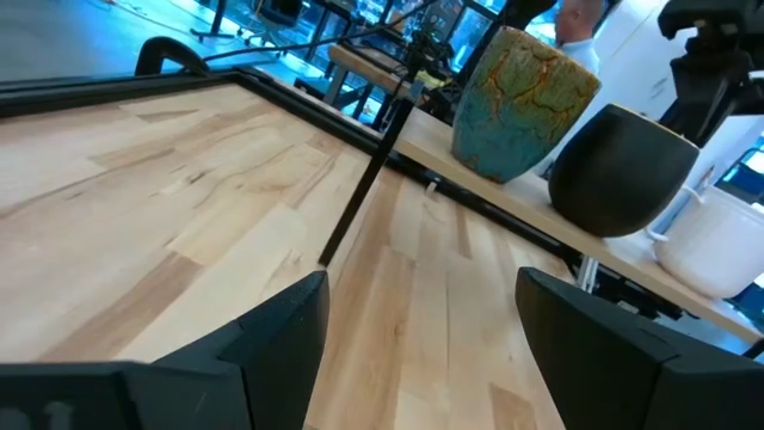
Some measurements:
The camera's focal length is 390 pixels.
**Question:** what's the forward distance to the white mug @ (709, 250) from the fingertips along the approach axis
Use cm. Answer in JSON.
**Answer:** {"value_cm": 23.6}

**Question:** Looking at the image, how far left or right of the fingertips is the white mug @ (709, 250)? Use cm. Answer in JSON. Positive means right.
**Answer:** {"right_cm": 29.7}

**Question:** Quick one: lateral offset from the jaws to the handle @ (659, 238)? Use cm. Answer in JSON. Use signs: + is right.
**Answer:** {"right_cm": 26.8}

